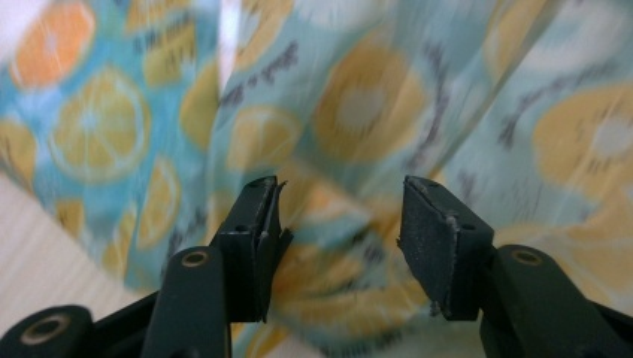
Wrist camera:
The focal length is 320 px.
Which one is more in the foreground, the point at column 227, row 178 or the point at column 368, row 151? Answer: The point at column 227, row 178
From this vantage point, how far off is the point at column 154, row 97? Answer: 13.5 cm
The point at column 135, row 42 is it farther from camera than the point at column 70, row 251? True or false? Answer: False
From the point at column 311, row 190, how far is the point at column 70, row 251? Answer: 15.3 cm
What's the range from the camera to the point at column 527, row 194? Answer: 12.6 cm
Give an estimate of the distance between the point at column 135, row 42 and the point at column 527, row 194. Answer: 17.6 cm
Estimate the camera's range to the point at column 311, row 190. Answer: 12.1 cm
